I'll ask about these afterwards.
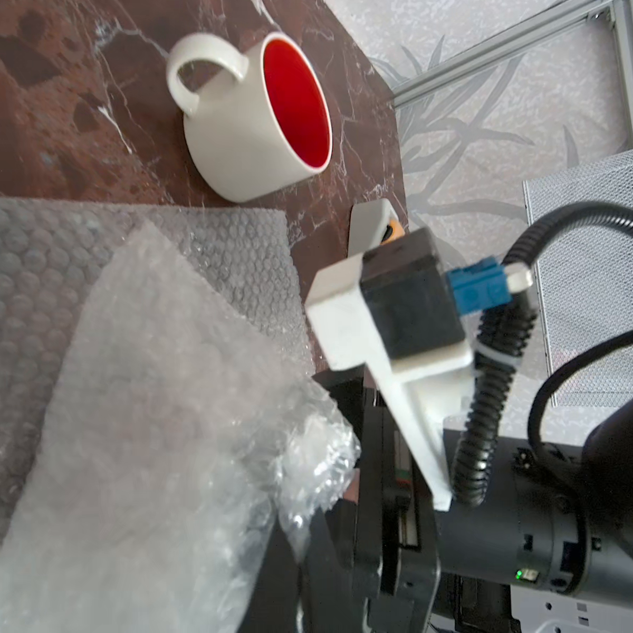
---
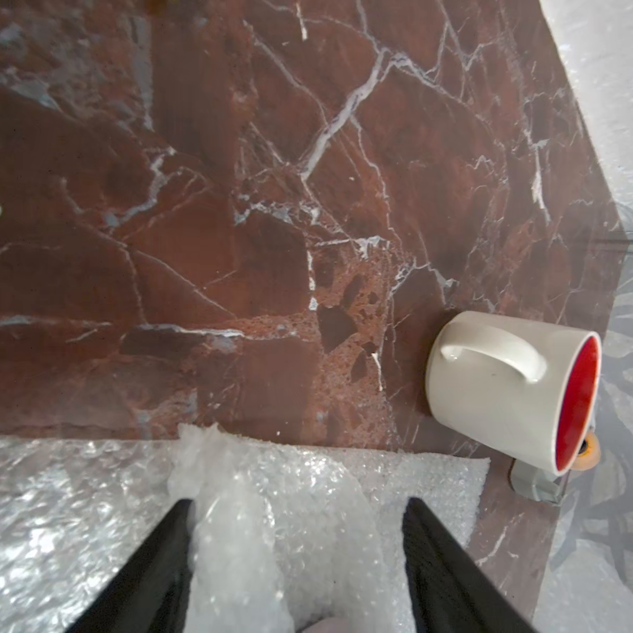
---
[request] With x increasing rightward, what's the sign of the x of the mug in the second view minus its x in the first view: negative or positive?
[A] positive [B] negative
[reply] A
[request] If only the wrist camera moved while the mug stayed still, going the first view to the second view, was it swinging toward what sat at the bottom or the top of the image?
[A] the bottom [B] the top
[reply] B
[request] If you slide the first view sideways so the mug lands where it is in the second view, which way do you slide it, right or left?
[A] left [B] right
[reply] B
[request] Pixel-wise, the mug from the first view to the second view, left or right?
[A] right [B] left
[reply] A
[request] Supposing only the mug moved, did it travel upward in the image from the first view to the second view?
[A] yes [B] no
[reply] B
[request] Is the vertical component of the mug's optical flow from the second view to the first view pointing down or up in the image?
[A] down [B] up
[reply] B
